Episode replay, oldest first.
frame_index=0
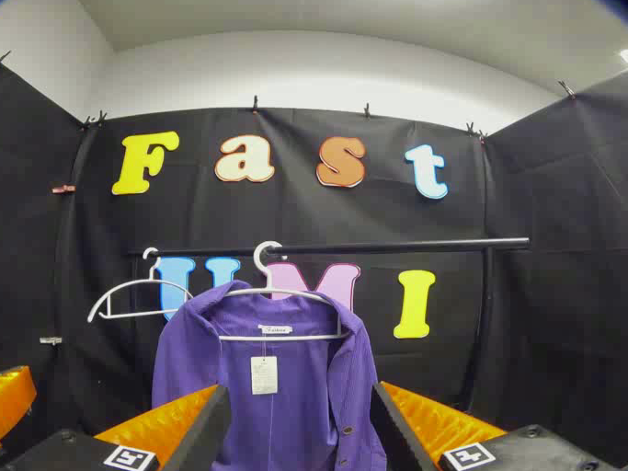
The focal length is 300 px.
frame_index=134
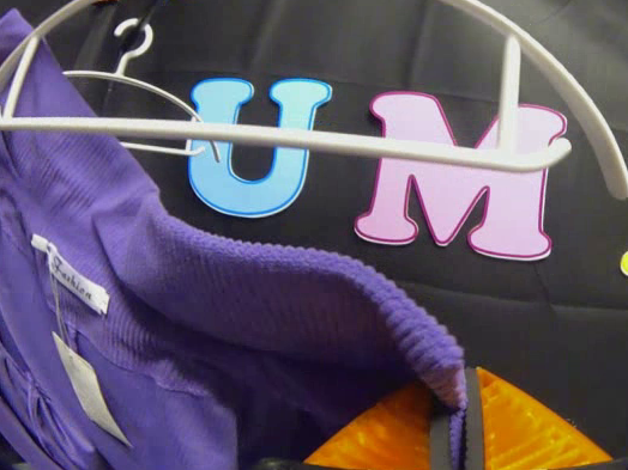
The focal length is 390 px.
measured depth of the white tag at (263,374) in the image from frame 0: 48.1 centimeters
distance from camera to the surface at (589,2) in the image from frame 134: 48.1 centimeters
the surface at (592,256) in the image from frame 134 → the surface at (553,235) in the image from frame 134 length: 9.6 centimeters
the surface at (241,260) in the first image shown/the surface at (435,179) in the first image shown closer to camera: The surface at (241,260) in the first image shown
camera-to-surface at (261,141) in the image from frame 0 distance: 114.4 centimeters
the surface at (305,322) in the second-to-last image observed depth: 53.3 centimeters
